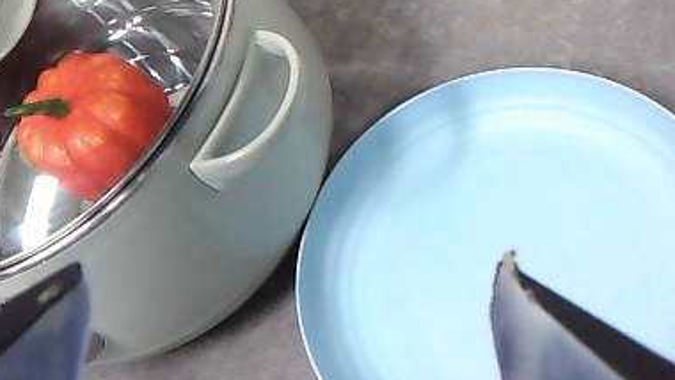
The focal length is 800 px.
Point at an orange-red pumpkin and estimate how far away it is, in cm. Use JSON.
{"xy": [91, 119], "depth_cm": 40.9}
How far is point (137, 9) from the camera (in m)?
0.489
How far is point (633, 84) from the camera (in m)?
0.398
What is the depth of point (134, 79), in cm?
42.3
